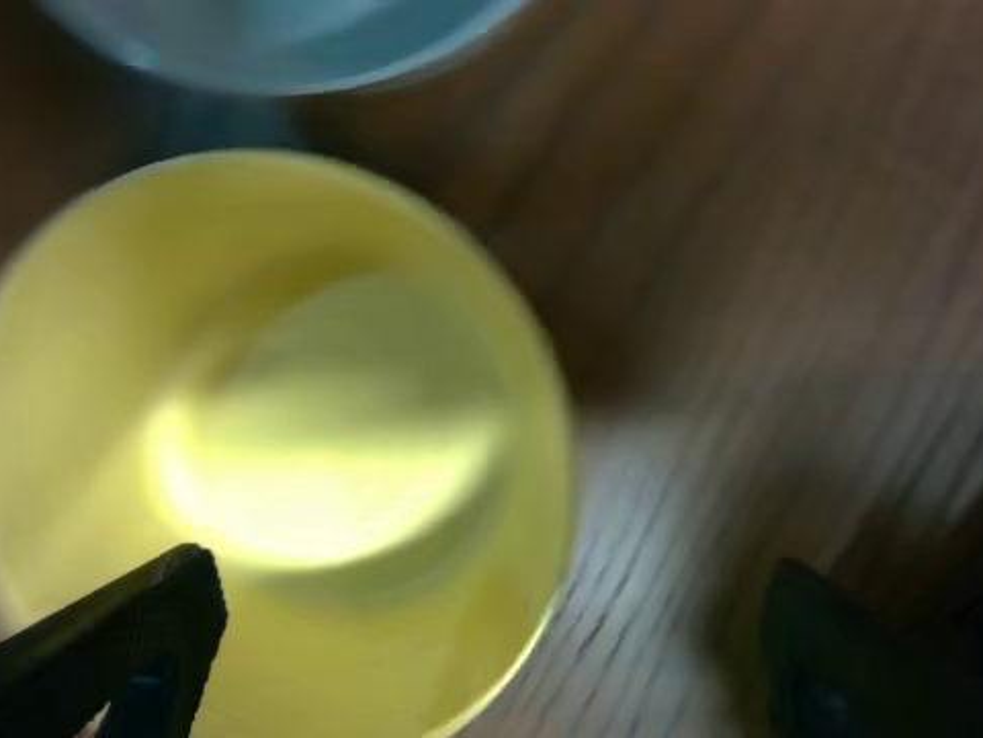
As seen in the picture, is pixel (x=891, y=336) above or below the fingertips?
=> Above.
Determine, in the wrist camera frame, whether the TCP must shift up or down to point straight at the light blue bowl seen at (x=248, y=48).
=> Up.
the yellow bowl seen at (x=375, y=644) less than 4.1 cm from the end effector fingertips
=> Nope.
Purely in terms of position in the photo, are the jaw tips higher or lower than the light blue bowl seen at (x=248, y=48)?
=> Lower.
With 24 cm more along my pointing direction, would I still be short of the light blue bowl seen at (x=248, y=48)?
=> Nope.
